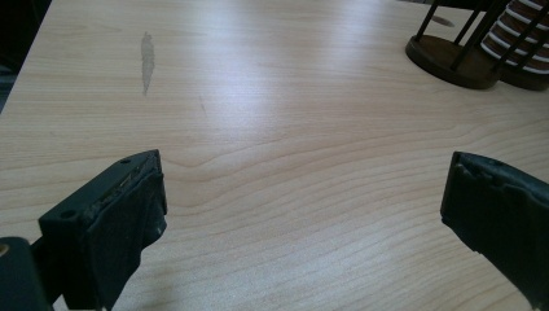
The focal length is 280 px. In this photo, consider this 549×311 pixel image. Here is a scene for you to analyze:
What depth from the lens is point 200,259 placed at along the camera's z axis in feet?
0.39

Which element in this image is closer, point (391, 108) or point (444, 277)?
point (444, 277)

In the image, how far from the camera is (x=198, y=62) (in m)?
0.23

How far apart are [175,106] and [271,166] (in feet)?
0.25

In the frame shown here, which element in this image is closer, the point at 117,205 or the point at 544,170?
the point at 117,205

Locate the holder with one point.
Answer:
[455, 55]

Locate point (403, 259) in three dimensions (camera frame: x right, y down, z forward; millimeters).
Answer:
(63, 51, 137)

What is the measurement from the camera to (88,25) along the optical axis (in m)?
0.23

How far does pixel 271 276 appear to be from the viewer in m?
0.12

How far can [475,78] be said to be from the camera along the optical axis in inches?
11.72

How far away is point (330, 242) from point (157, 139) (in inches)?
4.34

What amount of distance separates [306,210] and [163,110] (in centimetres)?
10.8

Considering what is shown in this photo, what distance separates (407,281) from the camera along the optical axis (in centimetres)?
13.0

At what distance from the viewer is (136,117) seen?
0.17 meters

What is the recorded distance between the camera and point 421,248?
0.14 m

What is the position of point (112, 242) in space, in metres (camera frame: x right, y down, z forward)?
(-0.036, 0.019, 0.062)

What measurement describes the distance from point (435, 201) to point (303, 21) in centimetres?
26.3
